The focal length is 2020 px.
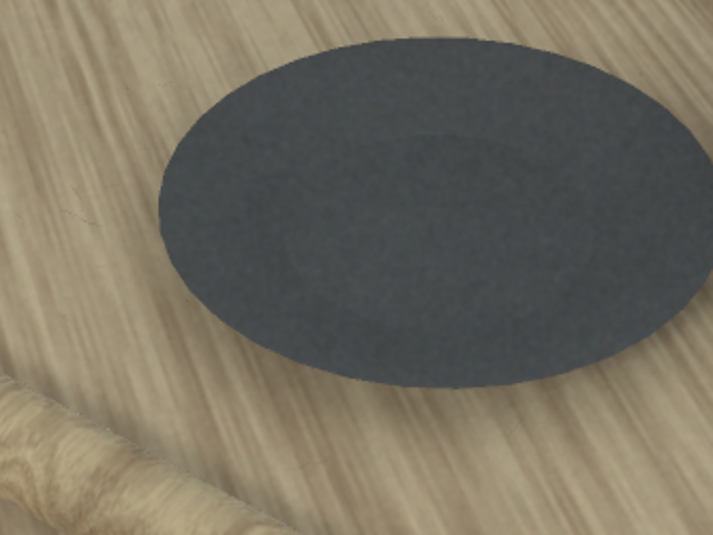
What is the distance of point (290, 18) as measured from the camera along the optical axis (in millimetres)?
609

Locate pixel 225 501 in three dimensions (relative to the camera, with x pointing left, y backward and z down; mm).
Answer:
(28, -425, 49)

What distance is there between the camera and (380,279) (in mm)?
511

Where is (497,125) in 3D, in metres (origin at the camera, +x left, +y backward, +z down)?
(-0.039, -0.556, -0.039)

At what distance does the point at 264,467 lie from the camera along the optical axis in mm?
466

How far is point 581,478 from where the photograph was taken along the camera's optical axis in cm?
46.3

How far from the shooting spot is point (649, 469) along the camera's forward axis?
18.32 inches

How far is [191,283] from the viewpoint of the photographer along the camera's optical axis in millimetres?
493

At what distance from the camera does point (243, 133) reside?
1.785ft

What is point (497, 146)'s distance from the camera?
0.553 m

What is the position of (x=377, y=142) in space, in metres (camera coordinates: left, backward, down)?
(-0.006, -0.554, -0.034)

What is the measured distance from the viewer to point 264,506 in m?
0.457
